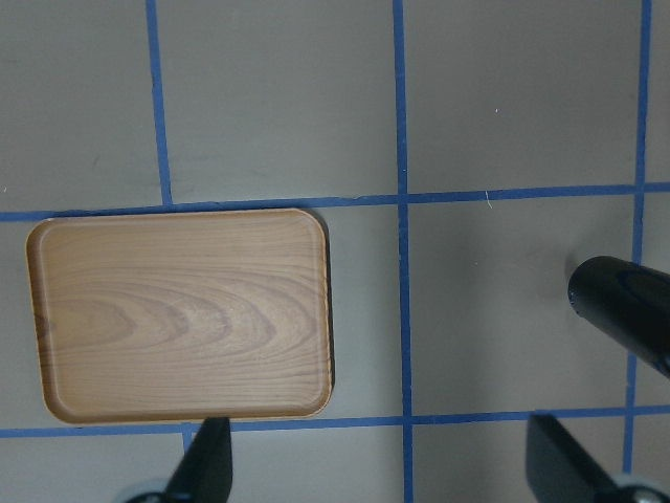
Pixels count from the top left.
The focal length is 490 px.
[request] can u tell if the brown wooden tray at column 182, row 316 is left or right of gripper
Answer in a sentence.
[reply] To bring the tool in line with the brown wooden tray, nudge it left.
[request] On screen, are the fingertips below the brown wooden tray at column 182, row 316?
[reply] Yes.
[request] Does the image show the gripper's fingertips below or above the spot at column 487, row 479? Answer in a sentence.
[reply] The gripper's fingertips appear above the spot at column 487, row 479 in the image.
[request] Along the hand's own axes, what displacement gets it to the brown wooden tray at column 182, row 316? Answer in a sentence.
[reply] Using the gripper's own axes, the move from the fingertips to the brown wooden tray at column 182, row 316 is 17.9 cm left, 5.0 cm down and 34.9 cm forward.
